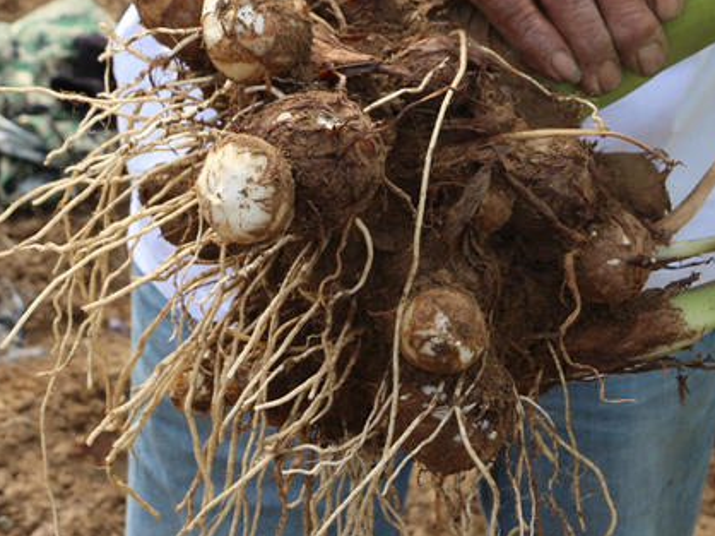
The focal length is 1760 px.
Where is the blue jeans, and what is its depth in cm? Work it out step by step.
Pixel: (608, 434)
Edges: (130, 500), (705, 464)
Span in pixels = sqrt((705 - 130)^2 + (500 - 464)^2) = 576 px
Physical span ≈ 36.0 cm
Depth = focal length * physical span / span in pixels = 1760 * 36.0 / 576 = 110.0 cm
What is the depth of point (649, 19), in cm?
86.5
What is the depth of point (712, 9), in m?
0.884
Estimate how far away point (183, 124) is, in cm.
89.6
